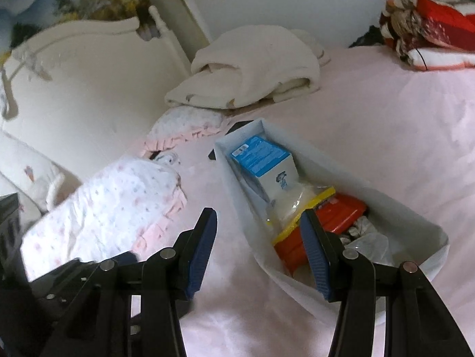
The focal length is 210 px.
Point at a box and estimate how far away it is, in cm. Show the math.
Pixel: (269, 165)
Edges: (250, 178), (285, 149)
Size in the image = √((285 − 250)² + (178 − 149)²) = 45 px
Actual size ≈ 6.5 cm
Depth = focal length × actual size ÷ size in the image = 210 × 6.5 ÷ 45 = 30.3 cm
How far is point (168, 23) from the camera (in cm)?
102.4
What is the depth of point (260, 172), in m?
0.290
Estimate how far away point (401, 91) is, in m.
0.425
